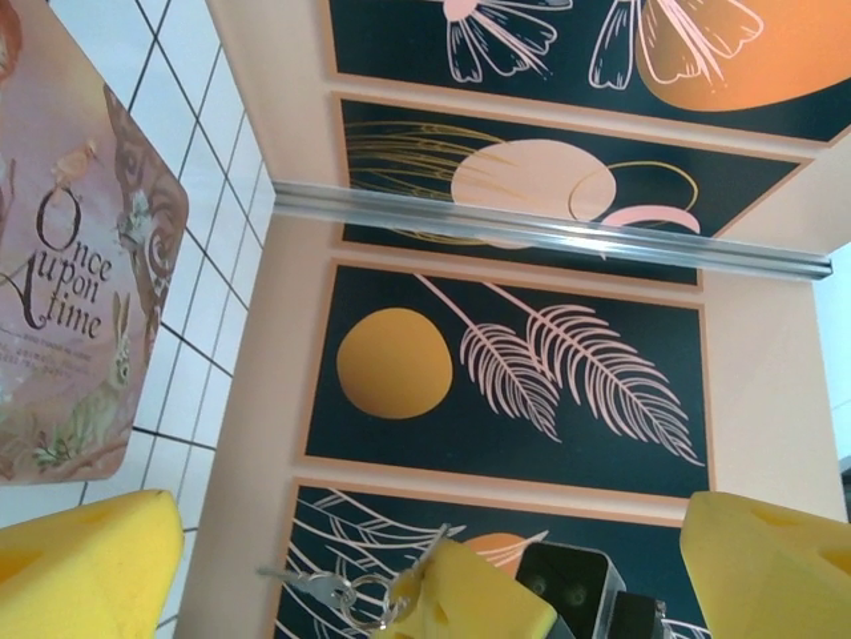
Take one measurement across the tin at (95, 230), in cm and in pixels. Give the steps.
True size ≈ 19.9 cm
Opposite edges: (95, 68), (95, 479)
Apparent size = 479 - 68 = 411 px
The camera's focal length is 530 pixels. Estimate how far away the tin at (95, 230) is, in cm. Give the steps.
Depth = focal length × true size / apparent size = 530 × 19.9 / 411 = 25.7 cm
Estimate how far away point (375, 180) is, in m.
0.835
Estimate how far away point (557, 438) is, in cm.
80.1
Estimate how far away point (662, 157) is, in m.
0.707
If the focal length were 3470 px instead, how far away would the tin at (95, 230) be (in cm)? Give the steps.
Depth = focal length × true size / apparent size = 3470 × 19.9 / 411 = 168.0 cm
